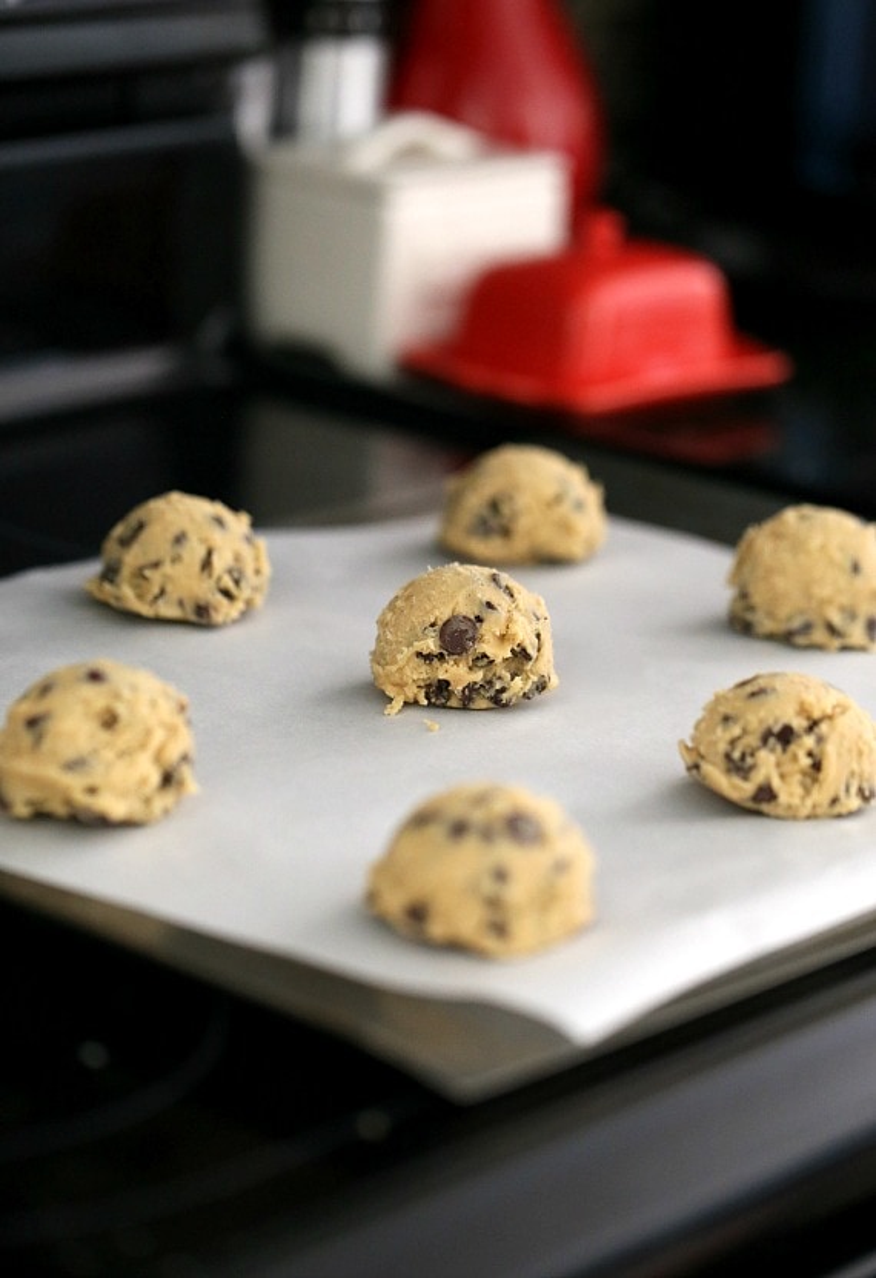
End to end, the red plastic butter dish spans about 0.15 m.
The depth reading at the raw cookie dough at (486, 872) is 0.80 m.
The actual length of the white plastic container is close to 0.14 m.
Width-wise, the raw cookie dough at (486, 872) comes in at 0.05 m.
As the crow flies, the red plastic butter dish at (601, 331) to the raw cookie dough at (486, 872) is 0.45 m.
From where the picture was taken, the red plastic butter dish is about 1.20 m away.
